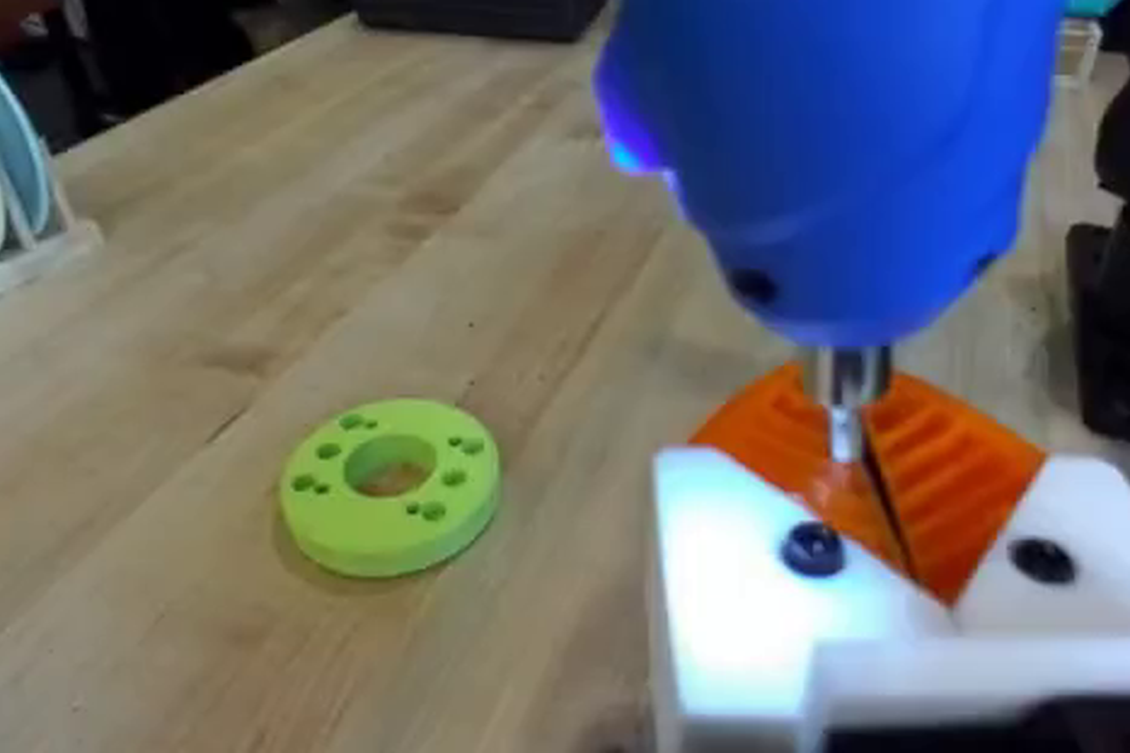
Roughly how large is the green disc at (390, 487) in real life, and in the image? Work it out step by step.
Physical size ≈ 8.7 cm
Edges: (279, 487), (497, 487)
Size in the image = 497 - 279 = 218 px
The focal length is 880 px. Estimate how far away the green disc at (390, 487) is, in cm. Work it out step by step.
Distance = focal length · physical size / size in the image = 880 · 8.7 / 218 = 35.1 cm
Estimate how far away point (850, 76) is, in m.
0.075
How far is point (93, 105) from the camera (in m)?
2.526
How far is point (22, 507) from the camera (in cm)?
37.3
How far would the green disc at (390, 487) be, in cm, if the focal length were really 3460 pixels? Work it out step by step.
Distance = focal length · physical size / size in the image = 3460 · 8.7 / 218 = 138.1 cm
